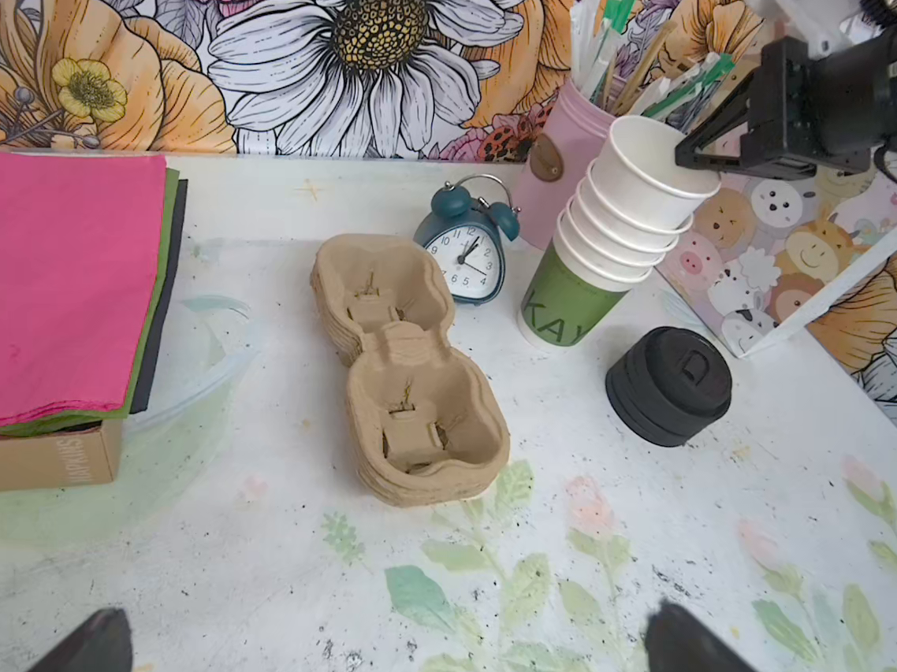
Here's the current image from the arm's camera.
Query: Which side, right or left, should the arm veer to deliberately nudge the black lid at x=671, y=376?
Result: Right
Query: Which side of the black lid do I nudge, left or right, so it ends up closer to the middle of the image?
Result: Right
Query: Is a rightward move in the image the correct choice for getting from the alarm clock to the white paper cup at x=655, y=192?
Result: Yes
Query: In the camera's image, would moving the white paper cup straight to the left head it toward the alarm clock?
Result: Yes
